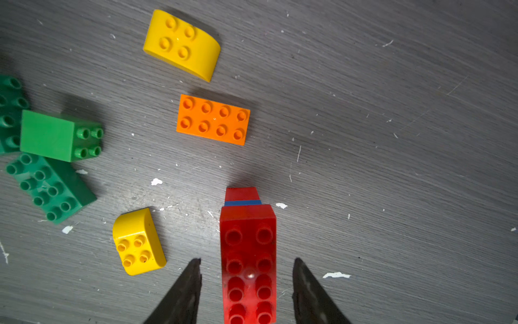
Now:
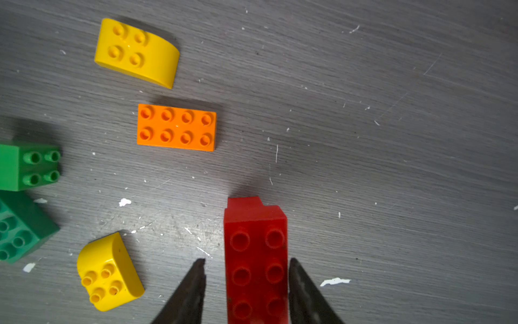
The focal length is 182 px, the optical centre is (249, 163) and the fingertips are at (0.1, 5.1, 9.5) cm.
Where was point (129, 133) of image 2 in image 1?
[166, 119]
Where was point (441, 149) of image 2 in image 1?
[452, 167]
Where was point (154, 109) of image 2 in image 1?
[195, 101]
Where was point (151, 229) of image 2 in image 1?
[177, 209]
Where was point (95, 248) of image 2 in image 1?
[129, 220]
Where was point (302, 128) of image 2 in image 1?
[326, 133]
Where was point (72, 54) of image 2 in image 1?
[121, 39]
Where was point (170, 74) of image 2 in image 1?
[210, 69]
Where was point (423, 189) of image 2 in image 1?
[430, 202]
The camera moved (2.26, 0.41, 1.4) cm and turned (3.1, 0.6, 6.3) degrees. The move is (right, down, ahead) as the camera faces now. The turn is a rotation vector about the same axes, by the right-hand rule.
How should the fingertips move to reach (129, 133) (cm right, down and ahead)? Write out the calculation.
Same point in image 1: (166, 119)
Lens distortion: small
Without the rotation = (166, 119) rotated by (-3.1, -0.6, -6.3) degrees = (161, 138)
Disparity in x = 161 - 129 = 32 px
Pixels from centre = 161 - 249 = -88 px
Depth = (focal length * move right - pixels from centre * move ahead) / disparity = (182 * 2.26 - (-88) * 1.4) / 32 = (411.32 - (-123.2)) / 32 = 534.52 / 32 = 16.7 cm
Right of the camera ~ -11.1 cm
Down from the camera ~ -2.6 cm
Offset = (right, down, depth) - fingertips = (-11.1, -2.6, 16.7) - (0.1, 5.1, 9.5) = (-11.2, -7.7, 7.2) cm
Between the fingers? no
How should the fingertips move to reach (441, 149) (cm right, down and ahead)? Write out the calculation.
Same point in image 1: (452, 167)
Lens distortion: small
Without the rotation = (452, 167) rotated by (-3.1, -0.6, -6.3) degrees = (447, 155)
Disparity in x = 447 - 441 = 6 px, too small to triangulate
Depth ~ 18.8 cm
Right of the camera ~ 19.9 cm
Down from the camera ~ -1.3 cm
Offset = (right, down, depth) - fingertips = (19.9, -1.3, 18.8) - (0.1, 5.1, 9.5) = (19.8, -6.4, 9.3) cm
Between the fingers? no
